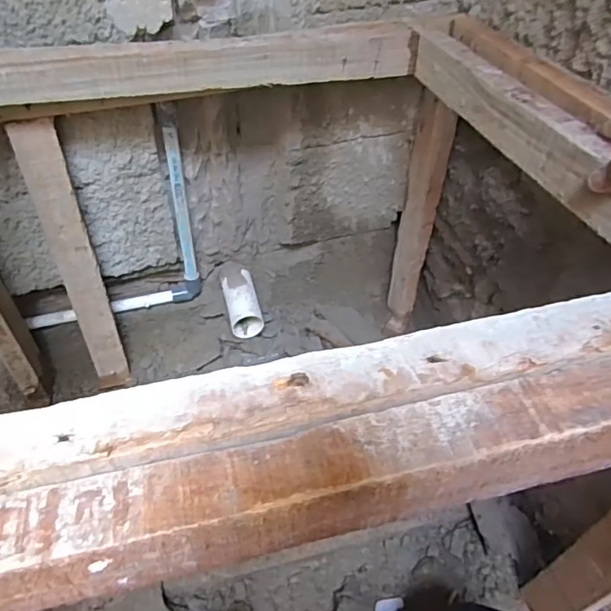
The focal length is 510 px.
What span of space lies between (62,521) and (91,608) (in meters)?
0.626

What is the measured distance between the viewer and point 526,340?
299 millimetres

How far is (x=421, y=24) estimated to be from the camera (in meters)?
0.691

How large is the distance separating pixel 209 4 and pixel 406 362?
0.600 metres

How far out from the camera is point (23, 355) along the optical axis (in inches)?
34.29

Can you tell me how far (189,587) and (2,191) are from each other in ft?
2.142

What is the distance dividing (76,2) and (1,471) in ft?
1.939

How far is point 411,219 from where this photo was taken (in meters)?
0.944

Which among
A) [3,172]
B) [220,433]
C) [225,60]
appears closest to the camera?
[220,433]

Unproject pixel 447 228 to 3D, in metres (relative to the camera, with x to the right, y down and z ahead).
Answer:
(0.248, -0.139, 0.930)

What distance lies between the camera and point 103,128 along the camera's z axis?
2.307ft

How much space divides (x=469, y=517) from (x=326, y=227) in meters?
0.538

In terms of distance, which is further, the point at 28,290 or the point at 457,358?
the point at 28,290

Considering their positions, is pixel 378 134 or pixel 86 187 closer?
pixel 86 187

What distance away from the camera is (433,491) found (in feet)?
0.893

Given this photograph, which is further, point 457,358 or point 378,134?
point 378,134

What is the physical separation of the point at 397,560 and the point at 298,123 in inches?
27.53

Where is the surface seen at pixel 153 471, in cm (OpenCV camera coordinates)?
(-7.3, 7.9, 24.5)

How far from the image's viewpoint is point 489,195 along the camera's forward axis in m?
0.765

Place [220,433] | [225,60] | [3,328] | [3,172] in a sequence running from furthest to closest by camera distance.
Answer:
[3,328], [3,172], [225,60], [220,433]

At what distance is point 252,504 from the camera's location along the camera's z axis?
0.776ft

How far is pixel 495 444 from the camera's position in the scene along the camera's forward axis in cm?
26.0

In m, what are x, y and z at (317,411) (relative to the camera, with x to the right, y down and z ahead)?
(0.005, 0.053, 0.266)
